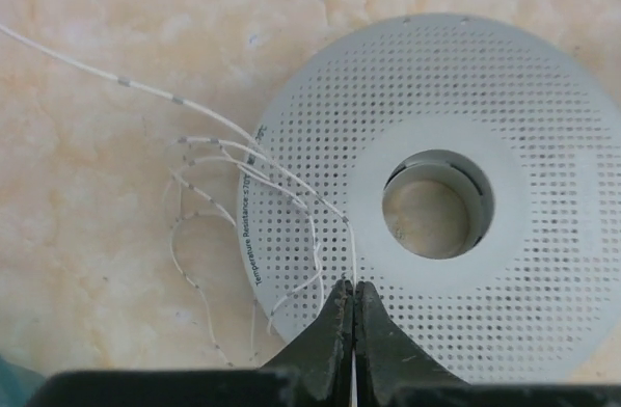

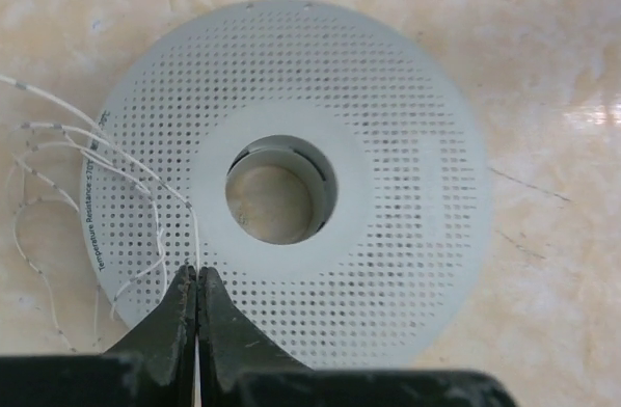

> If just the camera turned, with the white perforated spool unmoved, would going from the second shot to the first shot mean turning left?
yes
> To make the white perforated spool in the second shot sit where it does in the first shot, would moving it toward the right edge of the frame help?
yes
